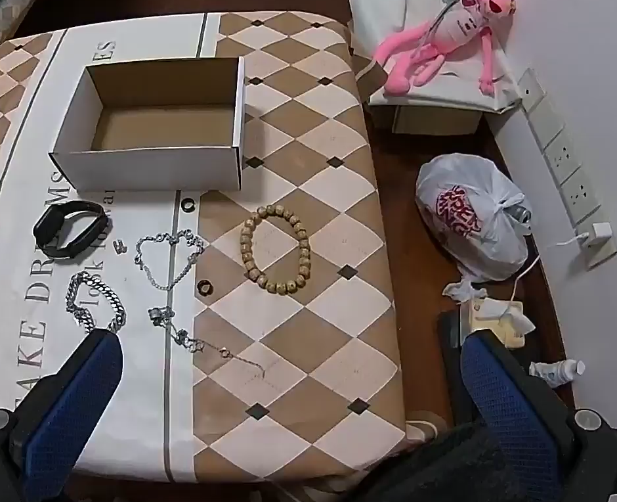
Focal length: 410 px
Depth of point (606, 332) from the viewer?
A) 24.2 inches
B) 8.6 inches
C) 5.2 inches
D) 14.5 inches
A

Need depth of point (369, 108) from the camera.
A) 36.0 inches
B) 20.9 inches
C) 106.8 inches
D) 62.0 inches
A

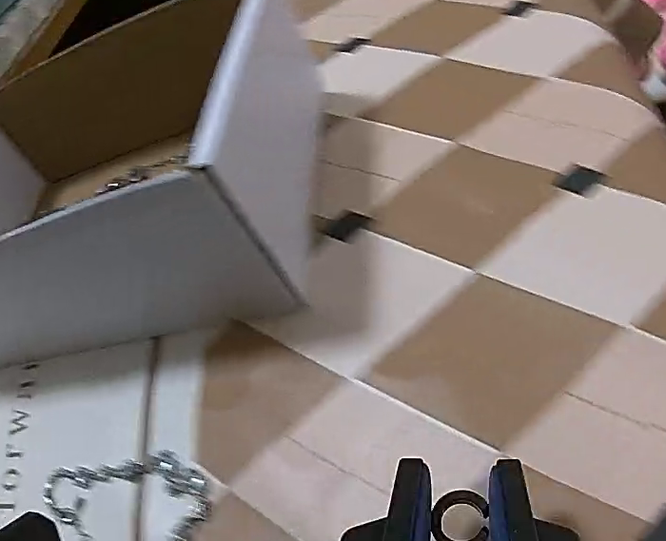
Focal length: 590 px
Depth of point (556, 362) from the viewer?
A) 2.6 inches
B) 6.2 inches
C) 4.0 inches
B

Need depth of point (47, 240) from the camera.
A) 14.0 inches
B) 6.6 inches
B

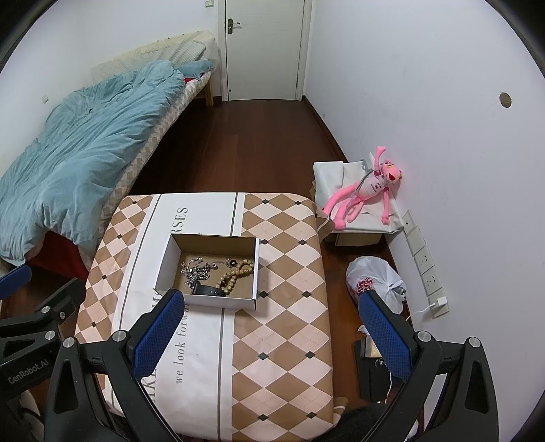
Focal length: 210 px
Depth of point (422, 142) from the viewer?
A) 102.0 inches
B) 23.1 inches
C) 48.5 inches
B

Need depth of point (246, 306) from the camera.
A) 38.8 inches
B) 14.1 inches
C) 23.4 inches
B

